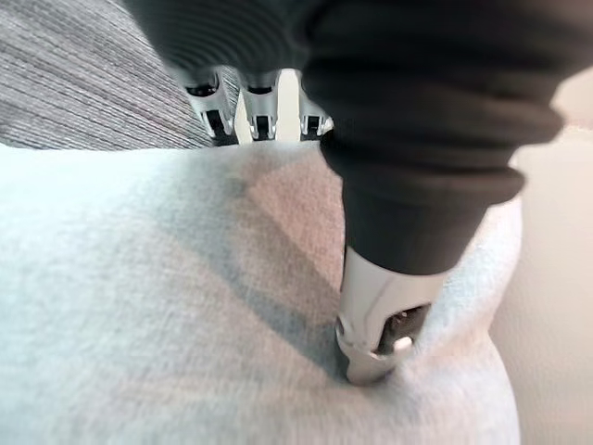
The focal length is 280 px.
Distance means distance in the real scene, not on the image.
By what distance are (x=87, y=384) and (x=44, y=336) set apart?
27 millimetres

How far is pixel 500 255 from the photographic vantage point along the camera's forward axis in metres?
0.131

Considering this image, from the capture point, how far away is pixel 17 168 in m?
0.137

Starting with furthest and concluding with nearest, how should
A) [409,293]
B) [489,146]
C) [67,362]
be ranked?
1. [67,362]
2. [409,293]
3. [489,146]

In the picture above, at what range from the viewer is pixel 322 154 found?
6.8 cm

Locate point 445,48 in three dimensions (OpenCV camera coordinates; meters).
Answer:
(0.025, -0.031, 0.048)

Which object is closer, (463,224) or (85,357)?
(463,224)

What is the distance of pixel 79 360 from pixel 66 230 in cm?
6.1

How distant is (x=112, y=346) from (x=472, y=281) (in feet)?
0.480

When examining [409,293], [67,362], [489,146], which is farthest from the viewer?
[67,362]

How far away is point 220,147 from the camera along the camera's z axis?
138 millimetres

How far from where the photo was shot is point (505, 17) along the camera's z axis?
39 millimetres

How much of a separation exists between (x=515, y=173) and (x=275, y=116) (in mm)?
114

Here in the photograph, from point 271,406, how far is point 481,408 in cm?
7.5

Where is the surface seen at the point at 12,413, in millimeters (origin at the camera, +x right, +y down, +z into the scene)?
(-101, 64, 94)

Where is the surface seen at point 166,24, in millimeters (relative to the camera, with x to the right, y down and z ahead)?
(-35, -52, 72)

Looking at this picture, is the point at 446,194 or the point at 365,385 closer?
the point at 446,194

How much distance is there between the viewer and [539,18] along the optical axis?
0.040 meters

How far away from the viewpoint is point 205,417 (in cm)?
11.0

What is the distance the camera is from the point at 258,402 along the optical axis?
0.372 feet

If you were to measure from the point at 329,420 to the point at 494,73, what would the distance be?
0.341 ft

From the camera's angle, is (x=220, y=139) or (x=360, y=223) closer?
(x=360, y=223)

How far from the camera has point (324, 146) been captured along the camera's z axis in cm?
6.8
